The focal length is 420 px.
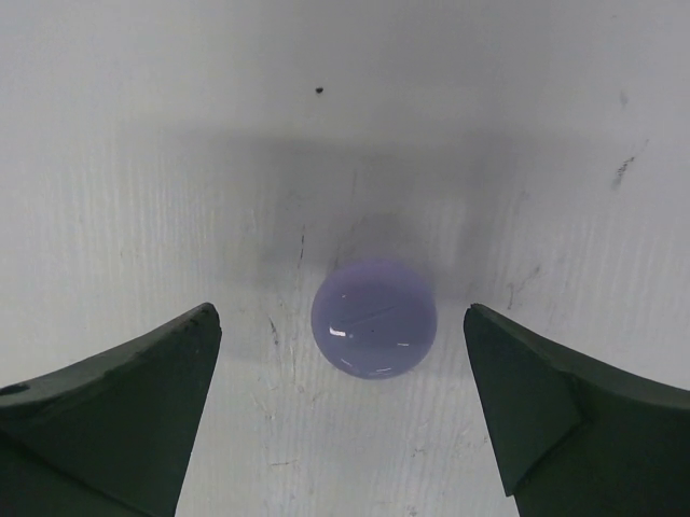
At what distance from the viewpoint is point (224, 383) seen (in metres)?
0.195

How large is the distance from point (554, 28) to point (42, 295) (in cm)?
24.1

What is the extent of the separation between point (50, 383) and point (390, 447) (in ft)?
0.503

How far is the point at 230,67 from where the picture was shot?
160 millimetres

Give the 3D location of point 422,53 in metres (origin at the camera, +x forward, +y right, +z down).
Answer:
(0.152, 0.027, -0.076)

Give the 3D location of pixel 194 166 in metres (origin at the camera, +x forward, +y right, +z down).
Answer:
(0.171, -0.062, -0.039)

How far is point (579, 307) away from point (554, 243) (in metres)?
0.029

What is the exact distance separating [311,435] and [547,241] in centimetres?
13.5

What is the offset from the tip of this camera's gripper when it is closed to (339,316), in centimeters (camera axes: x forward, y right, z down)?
(1.3, -0.1, 0.3)

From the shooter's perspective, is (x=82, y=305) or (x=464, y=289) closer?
(x=464, y=289)

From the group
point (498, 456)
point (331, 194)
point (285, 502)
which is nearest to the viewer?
point (498, 456)

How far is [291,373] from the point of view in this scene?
0.190 metres

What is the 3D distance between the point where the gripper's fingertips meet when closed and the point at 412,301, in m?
0.027

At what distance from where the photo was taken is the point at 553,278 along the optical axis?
0.167 meters

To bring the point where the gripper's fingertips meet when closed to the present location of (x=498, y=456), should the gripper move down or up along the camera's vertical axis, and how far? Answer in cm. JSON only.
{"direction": "down", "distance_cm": 3.7}

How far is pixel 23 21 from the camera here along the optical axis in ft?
0.539

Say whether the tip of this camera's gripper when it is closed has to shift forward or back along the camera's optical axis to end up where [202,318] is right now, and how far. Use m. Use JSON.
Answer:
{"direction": "back", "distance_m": 0.021}

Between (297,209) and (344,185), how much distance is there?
0.022 meters

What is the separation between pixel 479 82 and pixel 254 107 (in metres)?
0.085

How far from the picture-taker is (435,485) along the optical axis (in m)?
0.196

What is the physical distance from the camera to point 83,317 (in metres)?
0.195

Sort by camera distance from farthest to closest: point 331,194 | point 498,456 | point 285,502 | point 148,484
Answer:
1. point 285,502
2. point 331,194
3. point 498,456
4. point 148,484

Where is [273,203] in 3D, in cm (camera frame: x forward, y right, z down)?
(17.2, -3.0, -2.4)

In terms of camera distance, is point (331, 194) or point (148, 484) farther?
point (331, 194)

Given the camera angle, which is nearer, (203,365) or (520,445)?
(520,445)

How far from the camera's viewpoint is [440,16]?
0.486 feet

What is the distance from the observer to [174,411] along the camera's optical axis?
0.108 meters
